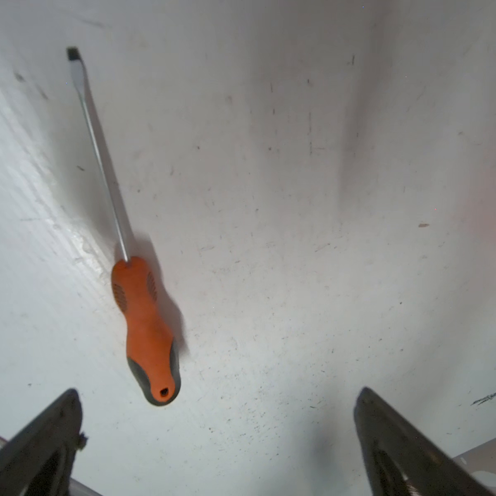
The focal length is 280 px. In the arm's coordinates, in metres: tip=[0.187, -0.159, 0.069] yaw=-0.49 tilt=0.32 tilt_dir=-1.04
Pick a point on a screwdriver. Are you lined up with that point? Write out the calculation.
Screwdriver: at (153, 362)
Spot straight below the gripper: (180, 275)
Error right in the image ≈ -0.020 m
Error up in the image ≈ -0.029 m
Image right, in the arm's axes = (cos(yaw), sin(yaw)) = (cos(-0.49), sin(-0.49)) = (0.882, -0.471)
Image up, in the arm's axes = (-sin(yaw), cos(yaw)) = (0.471, 0.882)
Move = error right × image right + error up × image up = -0.020 × (0.882, -0.471) + (-0.029) × (0.471, 0.882) = (-0.031, -0.016) m
Goal = tip + move = (0.187, -0.159) + (-0.031, -0.016) = (0.156, -0.175) m
Length of the move = √((-0.031)² + (-0.016)²) = 0.035 m
Lined up (within 0.02 m)? 0.035 ≥ 0.02, so no
